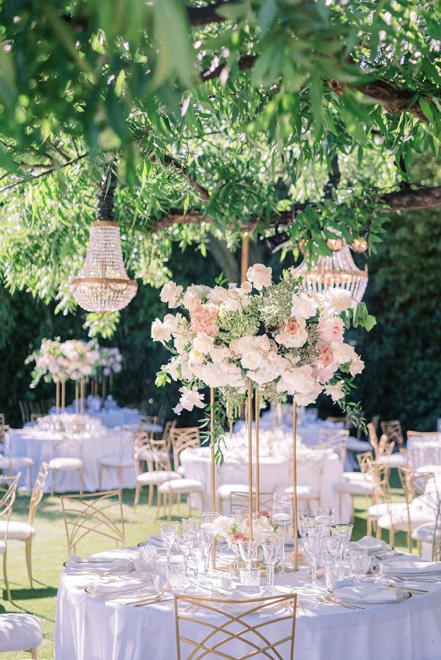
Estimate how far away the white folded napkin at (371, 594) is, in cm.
279.9
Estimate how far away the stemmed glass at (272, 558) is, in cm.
290.0
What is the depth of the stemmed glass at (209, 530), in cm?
333.8
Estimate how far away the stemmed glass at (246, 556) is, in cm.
293.4
